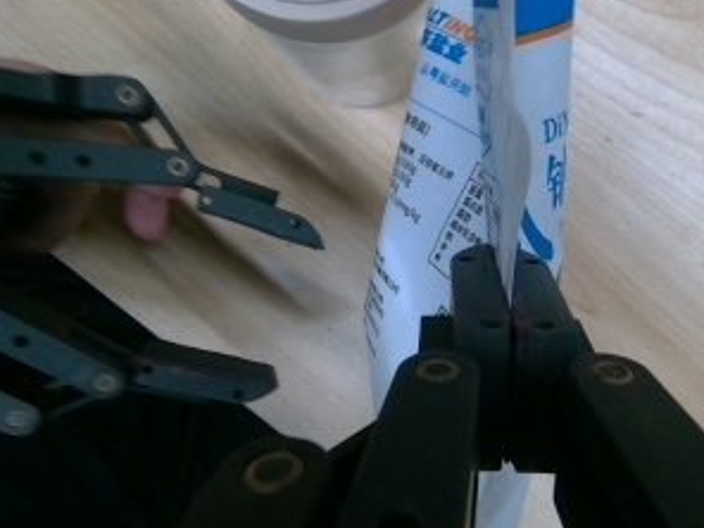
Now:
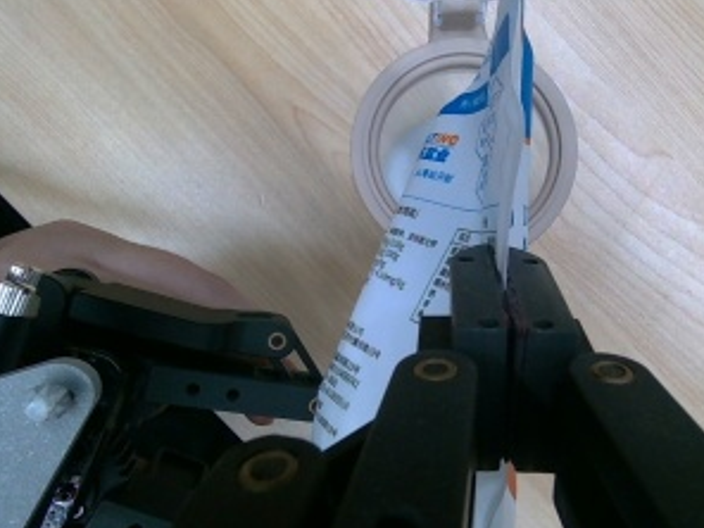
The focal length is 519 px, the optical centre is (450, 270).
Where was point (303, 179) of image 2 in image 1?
[186, 23]
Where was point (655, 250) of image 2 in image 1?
[619, 58]
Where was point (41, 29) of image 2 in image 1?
out of view
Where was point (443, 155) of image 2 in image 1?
moved
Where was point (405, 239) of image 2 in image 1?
moved
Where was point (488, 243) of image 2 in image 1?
moved
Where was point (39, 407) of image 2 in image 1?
out of view
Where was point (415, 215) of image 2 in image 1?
moved
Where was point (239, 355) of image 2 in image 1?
moved
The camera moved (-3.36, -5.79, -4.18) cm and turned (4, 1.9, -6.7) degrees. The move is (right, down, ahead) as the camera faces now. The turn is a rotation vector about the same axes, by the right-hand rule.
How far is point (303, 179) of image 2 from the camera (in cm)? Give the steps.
In image 1: (186, 23)
Lens distortion: small
Without the rotation = (186, 23) rotated by (-4, -1.9, 6.7) degrees = (201, 33)
Shift in y = 33 − 179 = -146 px
Pixels from centre = 33 − 270 = -237 px
Depth = (focal length × move down − pixels from centre × move ahead) ÷ shift = (519 × (-5.79) − (-237) × (-4.18)) ÷ (-146) = (-3005.01 − 990.66) ÷ (-146) = -3995.67 ÷ (-146) = 27.4 cm
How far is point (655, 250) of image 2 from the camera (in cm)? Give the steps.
In image 1: (619, 58)
Lens distortion: small
Without the rotation = (619, 58) rotated by (-4, -1.9, 6.7) degrees = (617, 120)
Shift in y = 120 − 250 = -130 px
Pixels from centre = 120 − 270 = -150 px
Depth = (focal length × move down − pixels from centre × move ahead) ÷ shift = (519 × (-5.79) − (-150) × (-4.18)) ÷ (-130) = (-3005.01 − 627) ÷ (-130) = -3632.01 ÷ (-130) = 27.9 cm
